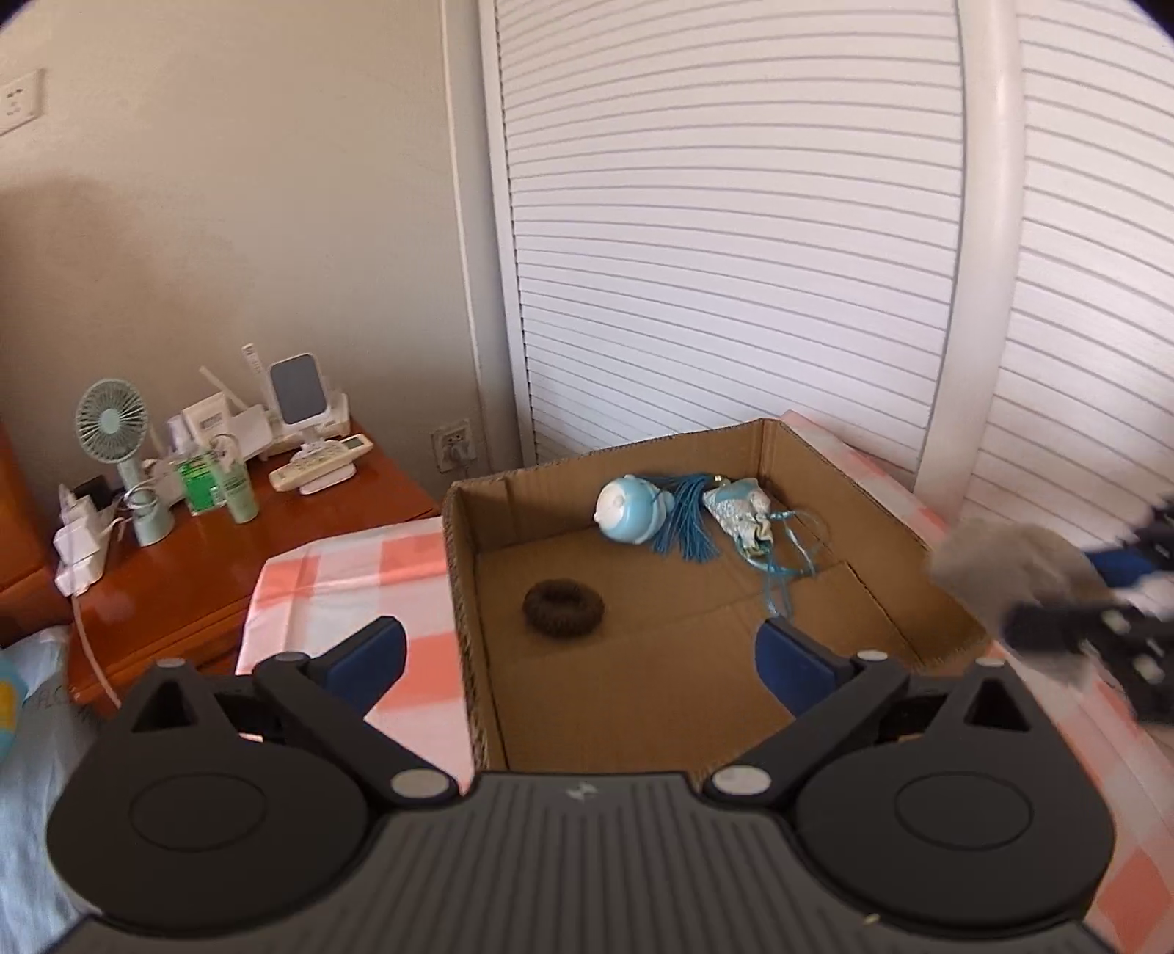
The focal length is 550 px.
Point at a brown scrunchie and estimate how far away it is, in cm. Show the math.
Location: (560, 607)
Endpoints: (522, 608), (604, 608)
Size in the image = 604 - 522 = 82 px
True size: about 4.7 cm
Distance from the camera = focal length * true size / size in the image = 550 * 4.7 / 82 = 31.5 cm
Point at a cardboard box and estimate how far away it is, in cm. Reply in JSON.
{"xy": [662, 690], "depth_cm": 27.3}
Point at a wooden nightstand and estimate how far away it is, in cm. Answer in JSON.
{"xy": [173, 597], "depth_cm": 44.1}
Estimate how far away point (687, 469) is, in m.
0.40
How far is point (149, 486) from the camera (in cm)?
51.4
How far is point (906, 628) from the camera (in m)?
0.27
